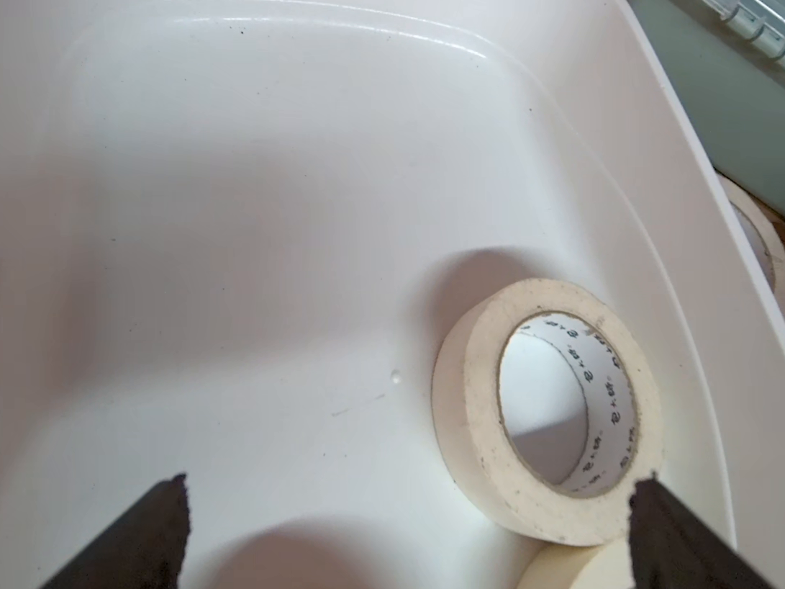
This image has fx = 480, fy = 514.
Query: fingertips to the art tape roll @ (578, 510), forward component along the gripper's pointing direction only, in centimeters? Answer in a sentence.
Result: The fingertips would come level with the art tape roll @ (578, 510) after a forward move of 7.7 centimeters.
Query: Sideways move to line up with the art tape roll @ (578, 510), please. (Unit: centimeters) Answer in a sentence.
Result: Seen from the wrist camera, the art tape roll @ (578, 510) is offset from the fingertips by 7.9 centimeters right.
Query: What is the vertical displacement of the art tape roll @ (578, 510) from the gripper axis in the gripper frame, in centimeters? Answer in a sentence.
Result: Measured in the wrist cam image, the art tape roll @ (578, 510)'s vertical distance from the end effector's aim line is 11.4 centimeters down.
